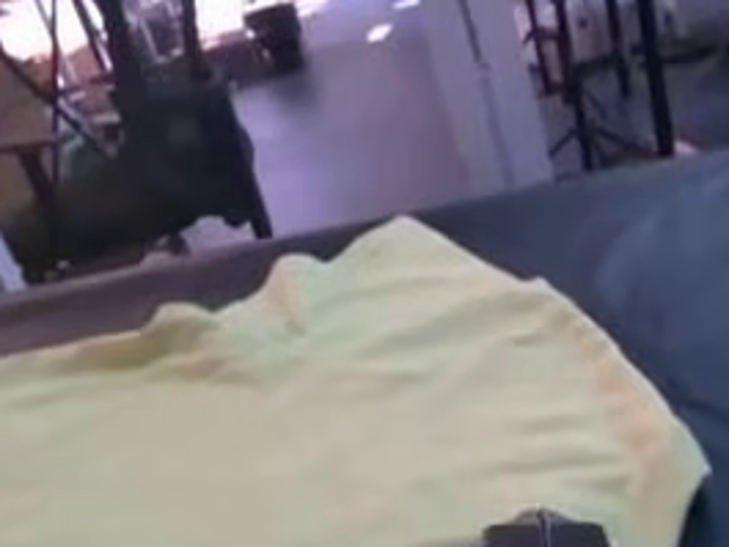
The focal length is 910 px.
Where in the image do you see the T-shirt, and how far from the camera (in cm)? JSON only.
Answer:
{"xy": [105, 515], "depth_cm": 39.2}

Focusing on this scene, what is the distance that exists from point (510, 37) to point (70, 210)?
1.126 meters

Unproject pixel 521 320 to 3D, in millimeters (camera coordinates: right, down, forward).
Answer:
(76, 23, 430)

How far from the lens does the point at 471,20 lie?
1.149 metres

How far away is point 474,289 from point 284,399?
0.113m

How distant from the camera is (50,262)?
1.980 m

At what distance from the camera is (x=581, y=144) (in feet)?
8.452

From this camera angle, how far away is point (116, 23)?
6.090ft

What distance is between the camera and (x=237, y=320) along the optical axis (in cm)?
51.9

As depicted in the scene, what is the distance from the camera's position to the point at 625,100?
3075mm

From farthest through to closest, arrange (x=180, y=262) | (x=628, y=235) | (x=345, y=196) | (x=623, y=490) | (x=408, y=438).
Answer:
(x=345, y=196)
(x=180, y=262)
(x=628, y=235)
(x=408, y=438)
(x=623, y=490)

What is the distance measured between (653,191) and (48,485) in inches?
13.84

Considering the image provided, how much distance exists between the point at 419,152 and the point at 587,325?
9.482 ft

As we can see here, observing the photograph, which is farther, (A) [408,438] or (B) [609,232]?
(B) [609,232]

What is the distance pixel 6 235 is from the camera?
1.998m

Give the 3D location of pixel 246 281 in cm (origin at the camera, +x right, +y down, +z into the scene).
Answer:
(-6.9, 0.6, 57.0)

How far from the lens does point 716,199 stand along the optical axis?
48.3cm

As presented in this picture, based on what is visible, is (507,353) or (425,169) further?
(425,169)
